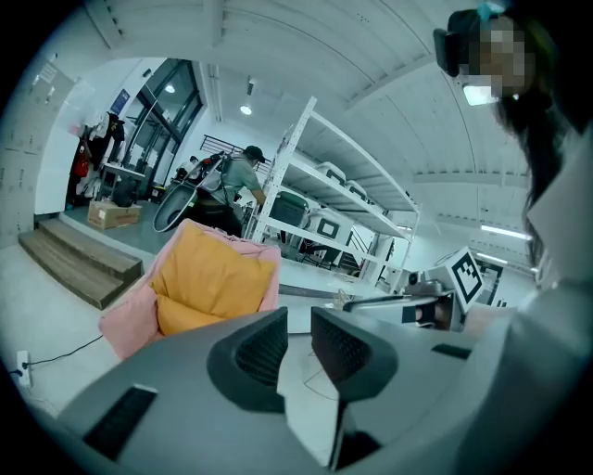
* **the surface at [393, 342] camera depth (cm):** 5
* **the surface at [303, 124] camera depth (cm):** 79
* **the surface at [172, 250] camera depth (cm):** 51
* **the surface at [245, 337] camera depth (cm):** 6
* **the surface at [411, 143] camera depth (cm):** 146
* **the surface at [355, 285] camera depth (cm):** 159
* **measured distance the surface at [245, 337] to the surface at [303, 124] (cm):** 110
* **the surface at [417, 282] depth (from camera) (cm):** 17
